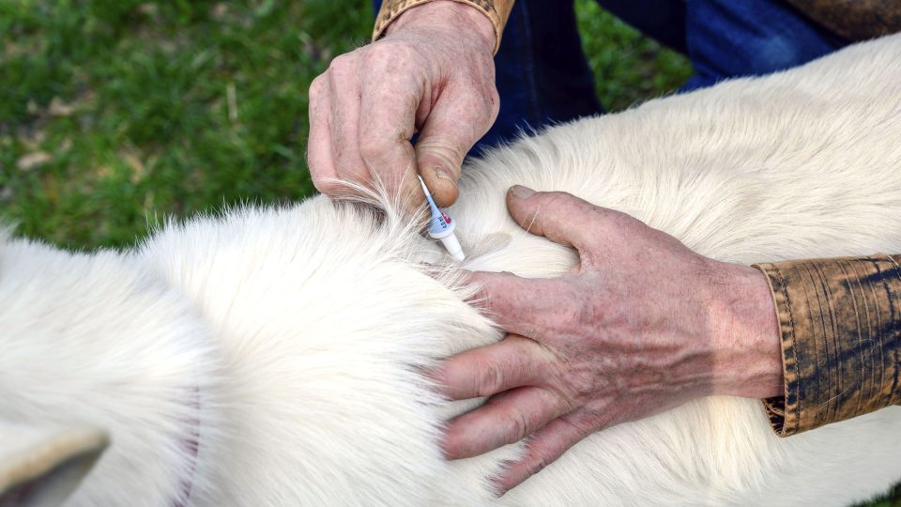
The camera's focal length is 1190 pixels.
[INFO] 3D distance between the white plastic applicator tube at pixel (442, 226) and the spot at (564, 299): 0.07 meters.
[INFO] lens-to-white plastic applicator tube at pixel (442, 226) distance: 0.59 meters.
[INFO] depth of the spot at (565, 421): 0.60 meters.
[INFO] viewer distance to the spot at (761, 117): 0.65 meters.
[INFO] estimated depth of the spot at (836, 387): 0.61 meters.
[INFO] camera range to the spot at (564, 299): 0.58 meters.
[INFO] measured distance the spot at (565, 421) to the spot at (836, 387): 0.14 meters.
